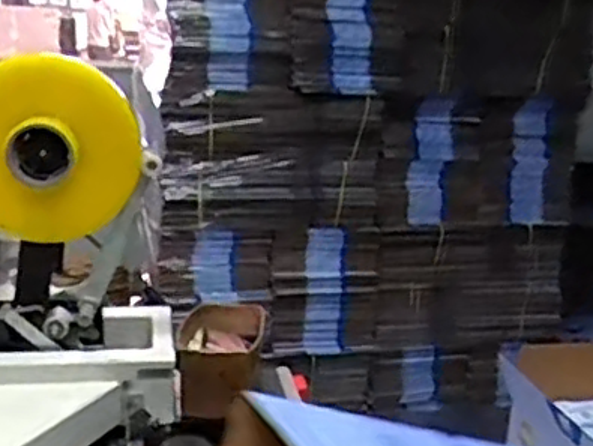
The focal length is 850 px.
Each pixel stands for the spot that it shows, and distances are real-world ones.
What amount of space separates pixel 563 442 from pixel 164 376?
633 mm

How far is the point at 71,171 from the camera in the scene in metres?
1.329

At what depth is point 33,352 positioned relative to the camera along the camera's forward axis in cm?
128.0

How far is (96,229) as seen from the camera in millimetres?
1396

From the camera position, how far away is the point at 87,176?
1344mm

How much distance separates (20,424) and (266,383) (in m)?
0.541

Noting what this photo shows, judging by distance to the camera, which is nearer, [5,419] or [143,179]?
[5,419]

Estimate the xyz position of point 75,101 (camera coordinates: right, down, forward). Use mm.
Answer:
(-332, -182, 1278)

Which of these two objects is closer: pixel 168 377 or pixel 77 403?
pixel 77 403

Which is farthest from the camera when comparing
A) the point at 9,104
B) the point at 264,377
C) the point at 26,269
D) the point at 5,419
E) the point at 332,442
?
the point at 264,377

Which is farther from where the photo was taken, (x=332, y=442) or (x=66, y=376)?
(x=66, y=376)

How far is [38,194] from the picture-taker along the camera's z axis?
1338 millimetres

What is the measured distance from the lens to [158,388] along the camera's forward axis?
53.04 inches

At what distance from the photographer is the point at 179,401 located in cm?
136.3

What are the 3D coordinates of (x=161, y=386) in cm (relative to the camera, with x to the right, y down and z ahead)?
(-21.6, 26.1, 134.5)

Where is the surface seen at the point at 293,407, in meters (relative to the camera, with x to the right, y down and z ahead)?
(-0.002, 0.148, 0.674)

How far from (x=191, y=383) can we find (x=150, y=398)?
68 mm

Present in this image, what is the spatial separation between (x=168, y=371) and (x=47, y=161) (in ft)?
1.246

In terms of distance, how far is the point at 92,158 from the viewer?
133.3 centimetres

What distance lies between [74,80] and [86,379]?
0.451 m

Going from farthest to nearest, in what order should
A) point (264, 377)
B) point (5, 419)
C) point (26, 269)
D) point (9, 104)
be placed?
point (264, 377)
point (26, 269)
point (9, 104)
point (5, 419)

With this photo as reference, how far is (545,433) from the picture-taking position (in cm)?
137.3

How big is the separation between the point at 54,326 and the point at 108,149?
305mm
